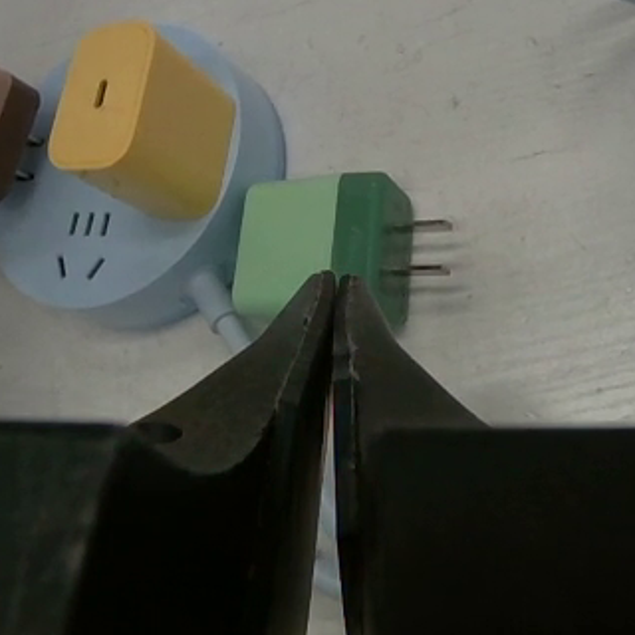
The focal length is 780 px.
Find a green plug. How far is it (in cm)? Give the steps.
Location: (348, 223)
Opposite edges: (238, 252), (411, 250)
Size in the image = √((411 − 238)² + (252 − 250)²) = 173 px
Physical size ≈ 4.9 cm
Depth = focal length × physical size ÷ size in the image = 780 × 4.9 ÷ 173 = 22.1 cm
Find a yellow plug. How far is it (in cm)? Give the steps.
Location: (143, 120)
Opposite edges: (61, 94), (229, 142)
Size in the image = √((229 − 61)² + (142 − 94)²) = 175 px
Physical size ≈ 4.8 cm
Depth = focal length × physical size ÷ size in the image = 780 × 4.8 ÷ 175 = 21.4 cm
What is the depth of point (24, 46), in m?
0.33
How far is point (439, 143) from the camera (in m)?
0.24
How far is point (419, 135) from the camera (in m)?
0.24
